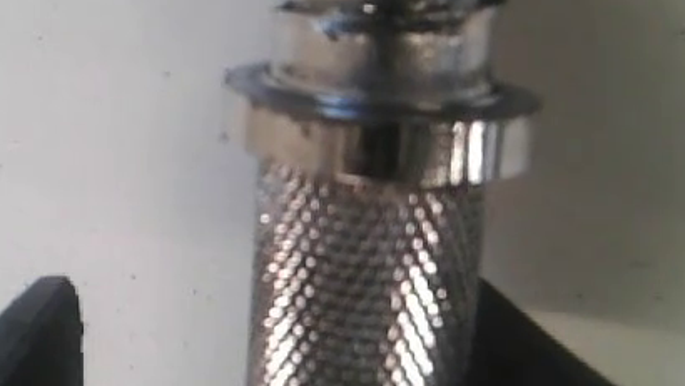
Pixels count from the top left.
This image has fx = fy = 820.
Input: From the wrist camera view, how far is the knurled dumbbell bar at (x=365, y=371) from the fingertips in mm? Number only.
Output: 36
